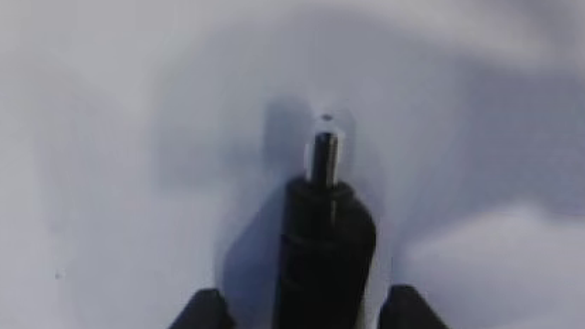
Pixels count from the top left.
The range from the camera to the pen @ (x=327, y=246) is 4.4 in.
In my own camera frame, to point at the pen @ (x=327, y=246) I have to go up.
